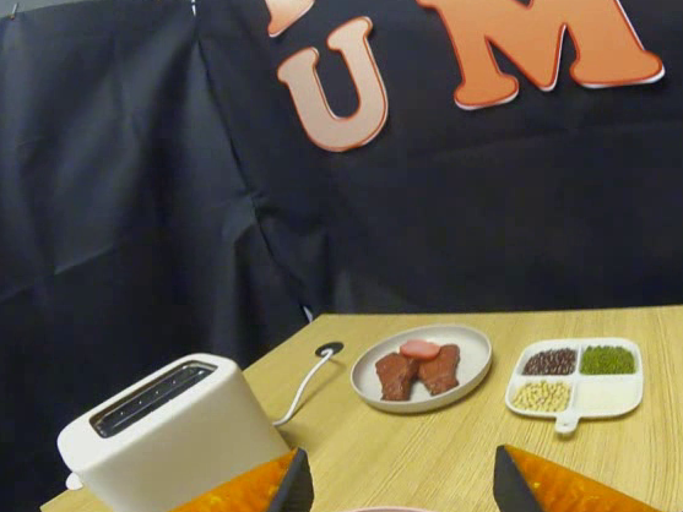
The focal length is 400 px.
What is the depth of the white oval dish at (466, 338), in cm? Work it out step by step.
True size ≈ 20.8 cm
Opposite edges: (355, 391), (490, 346)
Size in the image = √((490 − 355)² + (391 − 346)²) = 142 px
Depth = focal length × true size ÷ size in the image = 400 × 20.8 ÷ 142 = 58.6 cm
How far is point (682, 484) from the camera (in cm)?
24.7
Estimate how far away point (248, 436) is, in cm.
36.7
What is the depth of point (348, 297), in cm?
117.1
